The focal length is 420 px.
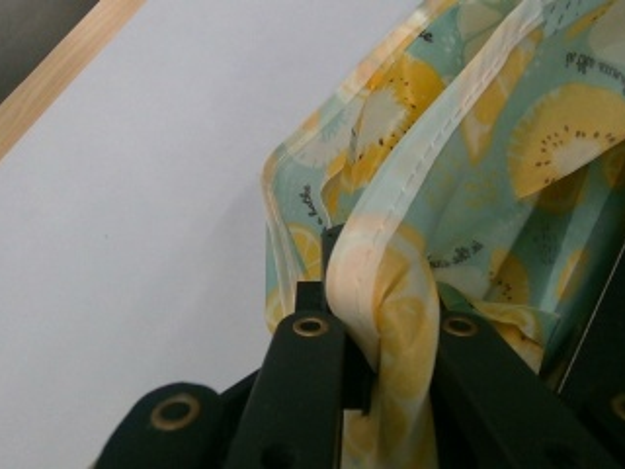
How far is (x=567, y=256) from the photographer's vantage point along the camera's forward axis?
120 millimetres

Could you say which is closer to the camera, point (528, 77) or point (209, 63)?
point (528, 77)

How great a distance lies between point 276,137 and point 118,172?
0.099 m

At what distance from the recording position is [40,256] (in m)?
0.241

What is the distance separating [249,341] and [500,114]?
5.57 inches

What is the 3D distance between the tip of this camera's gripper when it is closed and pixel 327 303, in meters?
0.028

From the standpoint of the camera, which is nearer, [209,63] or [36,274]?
[36,274]

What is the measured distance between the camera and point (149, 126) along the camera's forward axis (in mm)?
263

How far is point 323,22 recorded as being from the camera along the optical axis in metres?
0.265

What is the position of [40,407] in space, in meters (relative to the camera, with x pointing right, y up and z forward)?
(-0.132, -0.084, 0.204)

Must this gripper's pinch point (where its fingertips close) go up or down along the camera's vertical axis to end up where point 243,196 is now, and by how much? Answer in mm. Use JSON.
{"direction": "up", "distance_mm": 27}

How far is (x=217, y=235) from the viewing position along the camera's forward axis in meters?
0.220

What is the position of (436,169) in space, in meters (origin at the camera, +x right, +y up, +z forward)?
(0.026, 0.014, 0.089)

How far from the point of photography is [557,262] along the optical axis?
12.0 cm

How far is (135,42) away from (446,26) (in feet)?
0.755

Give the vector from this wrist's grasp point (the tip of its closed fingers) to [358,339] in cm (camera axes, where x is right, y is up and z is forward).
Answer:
(-0.3, -1.3, -3.2)

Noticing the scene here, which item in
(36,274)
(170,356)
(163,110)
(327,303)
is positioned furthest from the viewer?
(163,110)

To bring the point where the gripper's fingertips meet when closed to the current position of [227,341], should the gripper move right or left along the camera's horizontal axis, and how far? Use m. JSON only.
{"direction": "left", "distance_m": 0.050}

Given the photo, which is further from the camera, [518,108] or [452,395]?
[518,108]

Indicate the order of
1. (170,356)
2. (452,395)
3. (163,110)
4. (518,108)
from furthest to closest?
(163,110)
(170,356)
(518,108)
(452,395)

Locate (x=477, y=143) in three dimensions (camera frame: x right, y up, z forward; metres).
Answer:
(0.038, 0.021, 0.097)

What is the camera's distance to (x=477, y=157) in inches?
3.89

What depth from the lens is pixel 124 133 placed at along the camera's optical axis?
266mm

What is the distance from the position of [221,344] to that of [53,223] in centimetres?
13.5

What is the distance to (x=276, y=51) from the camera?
0.264 meters

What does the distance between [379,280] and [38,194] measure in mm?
261
